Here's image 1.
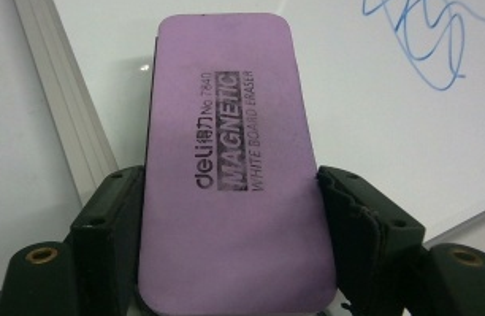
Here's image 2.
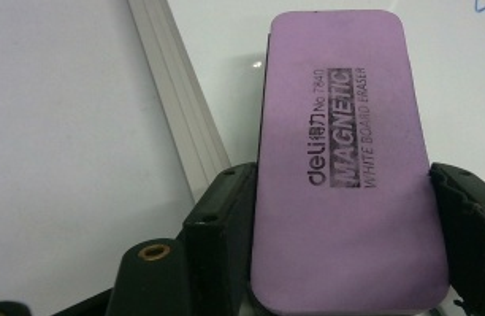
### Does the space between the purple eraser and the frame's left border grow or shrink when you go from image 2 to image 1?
Shrink.

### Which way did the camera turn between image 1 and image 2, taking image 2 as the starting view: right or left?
Right.

